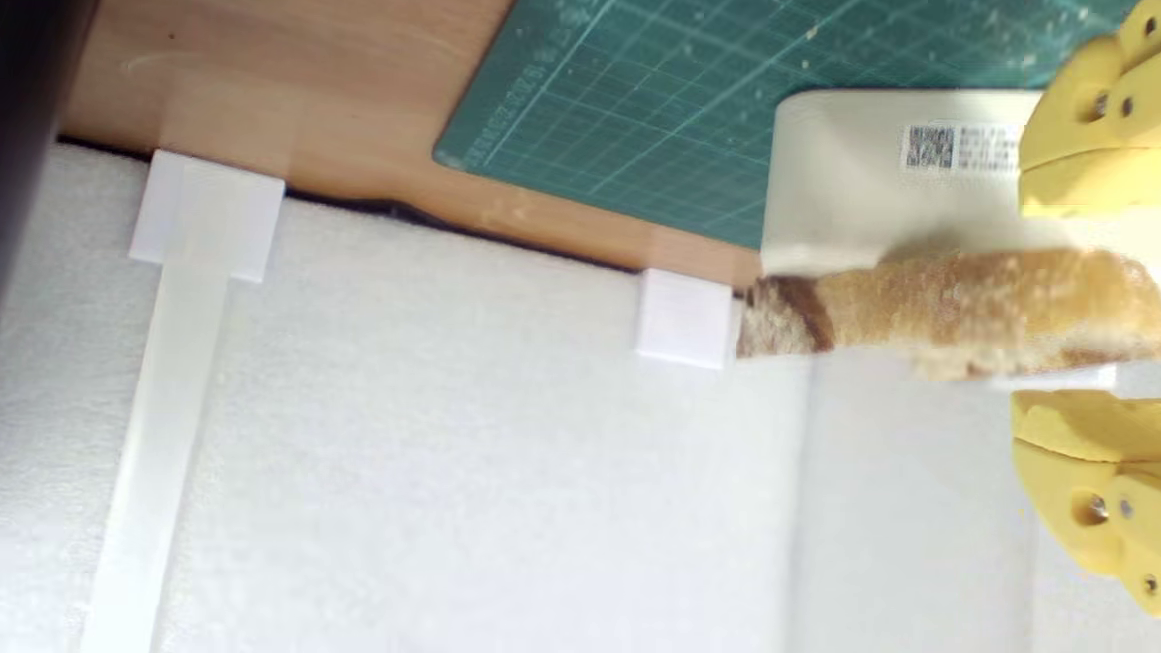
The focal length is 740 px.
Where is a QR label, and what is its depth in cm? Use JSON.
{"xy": [966, 149], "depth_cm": 24.3}
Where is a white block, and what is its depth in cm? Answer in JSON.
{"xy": [211, 204], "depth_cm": 46.6}
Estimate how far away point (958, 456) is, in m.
0.48
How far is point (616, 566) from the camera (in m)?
0.55
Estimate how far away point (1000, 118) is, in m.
0.24
